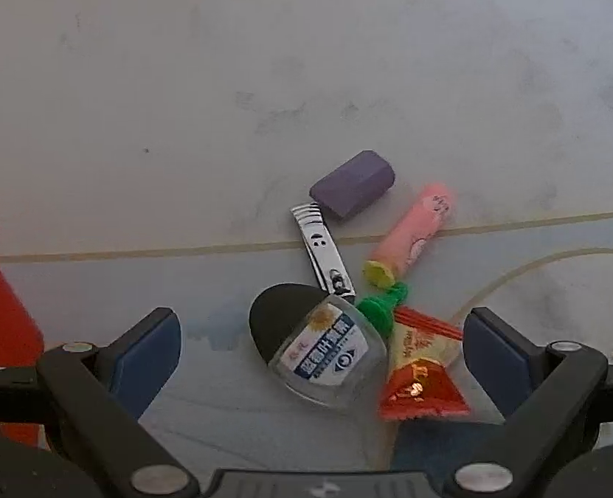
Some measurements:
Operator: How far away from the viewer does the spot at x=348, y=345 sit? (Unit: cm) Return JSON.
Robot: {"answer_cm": 19.9}
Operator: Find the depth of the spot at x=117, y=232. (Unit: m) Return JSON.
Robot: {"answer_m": 0.242}
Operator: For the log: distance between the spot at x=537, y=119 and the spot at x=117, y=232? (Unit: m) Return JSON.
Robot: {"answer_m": 0.246}
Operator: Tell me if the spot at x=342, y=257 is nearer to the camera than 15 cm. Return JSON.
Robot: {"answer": false}
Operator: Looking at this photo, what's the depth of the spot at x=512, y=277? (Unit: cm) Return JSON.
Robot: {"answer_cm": 24.2}
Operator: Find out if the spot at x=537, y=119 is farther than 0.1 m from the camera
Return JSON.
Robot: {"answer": true}
